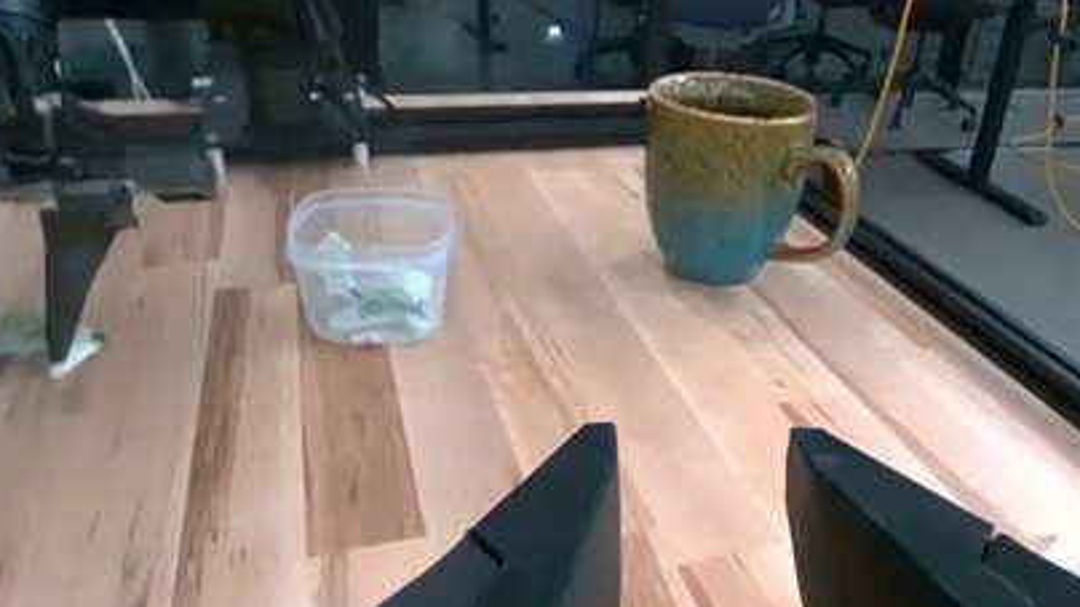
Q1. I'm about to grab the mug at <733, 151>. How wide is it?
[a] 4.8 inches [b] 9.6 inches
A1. a

